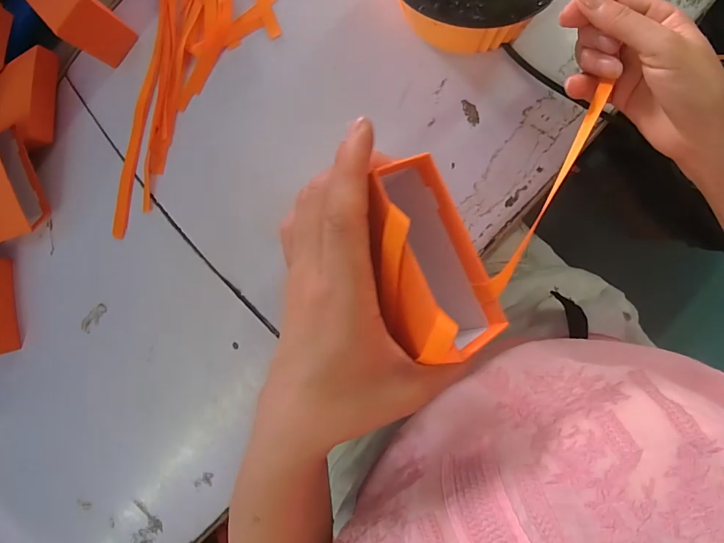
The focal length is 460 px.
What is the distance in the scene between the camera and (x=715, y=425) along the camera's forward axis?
0.180m

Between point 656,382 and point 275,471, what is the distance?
23.2cm

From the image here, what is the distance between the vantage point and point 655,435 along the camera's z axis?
190mm

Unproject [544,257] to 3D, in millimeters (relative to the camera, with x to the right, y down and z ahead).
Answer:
(240, -17, 565)

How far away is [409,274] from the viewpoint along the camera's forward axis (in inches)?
7.78

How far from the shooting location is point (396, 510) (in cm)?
25.5

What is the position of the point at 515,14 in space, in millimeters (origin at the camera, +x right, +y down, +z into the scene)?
(83, -147, 218)

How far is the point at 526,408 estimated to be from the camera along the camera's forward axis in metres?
0.279

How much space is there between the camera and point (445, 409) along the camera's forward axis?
320mm

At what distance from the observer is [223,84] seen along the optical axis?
1.056 feet

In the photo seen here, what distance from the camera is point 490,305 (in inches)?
8.41

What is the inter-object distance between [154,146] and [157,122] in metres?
0.019

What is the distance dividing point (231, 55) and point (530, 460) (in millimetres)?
351

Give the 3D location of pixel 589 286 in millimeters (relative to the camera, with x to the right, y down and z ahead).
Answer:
(230, 18, 421)

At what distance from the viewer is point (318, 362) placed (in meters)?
0.204

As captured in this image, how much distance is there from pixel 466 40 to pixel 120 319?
1.155 ft
